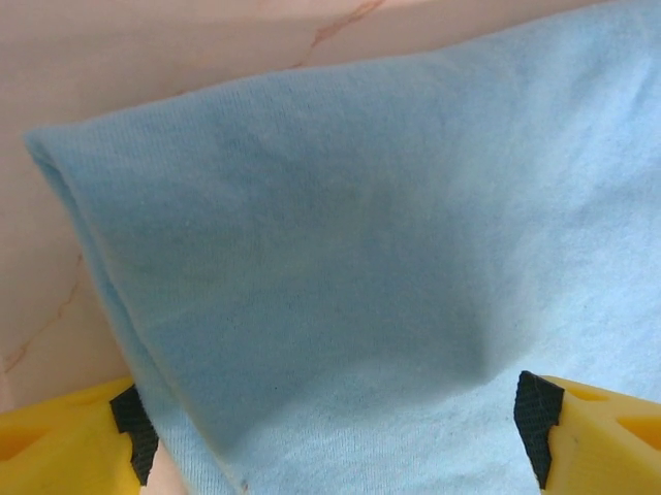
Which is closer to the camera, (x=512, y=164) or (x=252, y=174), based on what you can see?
(x=252, y=174)

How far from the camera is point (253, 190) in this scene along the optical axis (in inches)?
3.35

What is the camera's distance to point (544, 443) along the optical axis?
0.272 feet

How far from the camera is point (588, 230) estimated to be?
0.398ft

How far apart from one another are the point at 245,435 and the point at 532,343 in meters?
0.086

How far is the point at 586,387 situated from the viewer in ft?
0.271

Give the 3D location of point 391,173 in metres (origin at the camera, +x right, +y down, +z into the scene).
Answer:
(0.014, -0.017, 0.094)

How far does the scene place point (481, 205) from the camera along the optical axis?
107 mm

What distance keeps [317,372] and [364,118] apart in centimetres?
6.0

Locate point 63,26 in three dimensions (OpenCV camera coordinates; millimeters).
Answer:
(-46, -38, 69)

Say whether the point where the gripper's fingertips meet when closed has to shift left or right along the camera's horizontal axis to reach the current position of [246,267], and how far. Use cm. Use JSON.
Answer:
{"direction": "left", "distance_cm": 2.0}

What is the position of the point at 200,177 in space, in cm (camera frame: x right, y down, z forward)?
(-2.6, -1.4, 8.1)

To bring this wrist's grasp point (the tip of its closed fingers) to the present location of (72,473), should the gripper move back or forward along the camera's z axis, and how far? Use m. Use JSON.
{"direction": "back", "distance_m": 0.028}

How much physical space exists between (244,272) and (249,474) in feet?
0.166

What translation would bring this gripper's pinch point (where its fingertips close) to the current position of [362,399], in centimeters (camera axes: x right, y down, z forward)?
(0.6, 0.4, 0.9)

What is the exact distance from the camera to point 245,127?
8.2 cm

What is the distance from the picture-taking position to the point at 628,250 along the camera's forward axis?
0.416 feet

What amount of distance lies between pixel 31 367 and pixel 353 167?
0.079m

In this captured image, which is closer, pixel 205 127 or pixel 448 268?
pixel 205 127

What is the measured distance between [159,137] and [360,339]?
64mm

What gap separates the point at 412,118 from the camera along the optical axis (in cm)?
9.2

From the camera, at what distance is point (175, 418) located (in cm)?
9.0

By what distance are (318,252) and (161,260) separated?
34 mm

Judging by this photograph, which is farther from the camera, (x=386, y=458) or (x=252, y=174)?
(x=386, y=458)

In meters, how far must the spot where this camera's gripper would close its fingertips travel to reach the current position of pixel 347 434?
0.017
